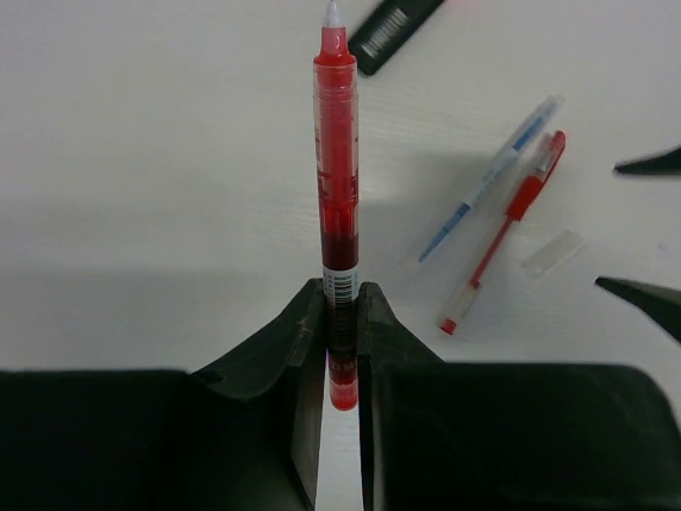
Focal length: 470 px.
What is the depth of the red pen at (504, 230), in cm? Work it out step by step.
Real size ≈ 14.9 cm
Edges: (446, 331), (562, 131)
Size in the image = √((562 − 446)² + (331 − 131)²) = 231 px
Depth = focal length × real size ÷ size in the image = 470 × 14.9 ÷ 231 = 30.3 cm
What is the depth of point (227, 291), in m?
0.255
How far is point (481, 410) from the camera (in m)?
0.032
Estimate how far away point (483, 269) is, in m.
0.292
